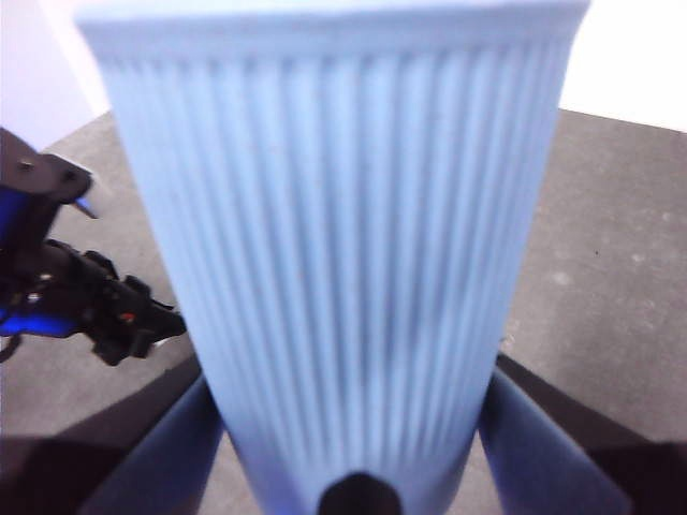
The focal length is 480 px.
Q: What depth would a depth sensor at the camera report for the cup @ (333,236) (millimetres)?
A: approximately 59 mm
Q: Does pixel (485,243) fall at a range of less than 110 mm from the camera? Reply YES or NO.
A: YES
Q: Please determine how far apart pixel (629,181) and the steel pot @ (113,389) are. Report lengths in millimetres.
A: I can't find the steel pot in this picture.
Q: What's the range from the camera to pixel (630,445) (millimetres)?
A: approximately 76 mm
